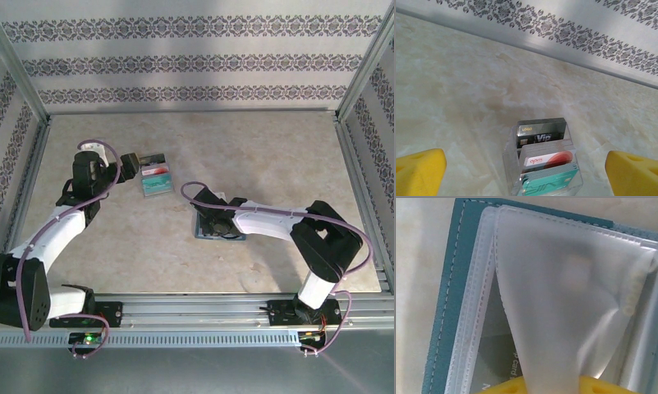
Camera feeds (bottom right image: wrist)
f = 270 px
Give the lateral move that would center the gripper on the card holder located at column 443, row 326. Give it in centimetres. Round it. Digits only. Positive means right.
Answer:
-4
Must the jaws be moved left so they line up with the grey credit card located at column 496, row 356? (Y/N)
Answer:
Y
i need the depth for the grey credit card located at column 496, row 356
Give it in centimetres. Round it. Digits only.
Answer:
10
